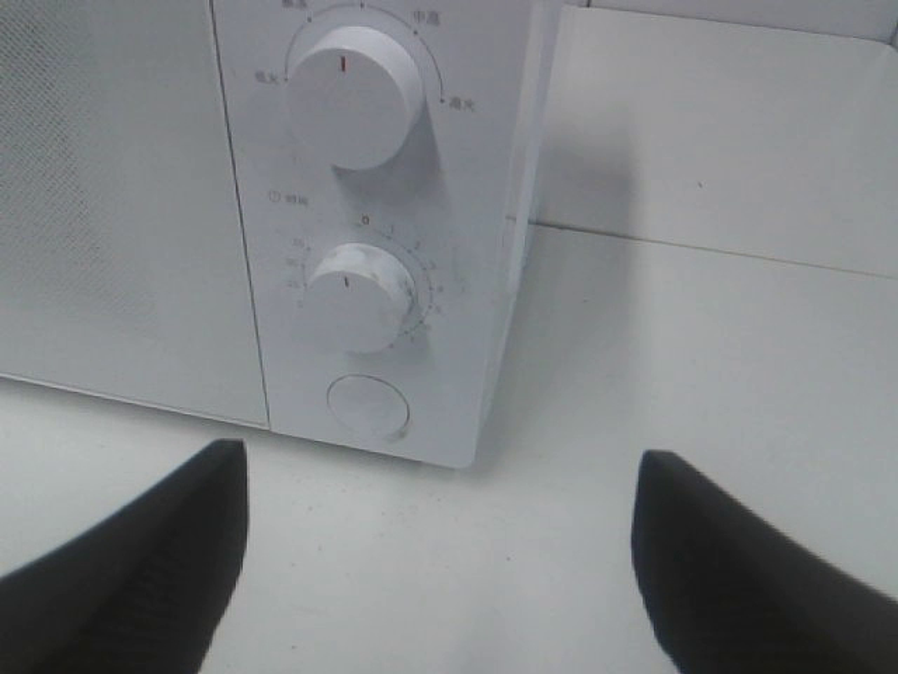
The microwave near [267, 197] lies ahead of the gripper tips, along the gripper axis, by 13.3 cm.
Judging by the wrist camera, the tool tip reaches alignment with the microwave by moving up.
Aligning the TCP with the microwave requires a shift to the left.
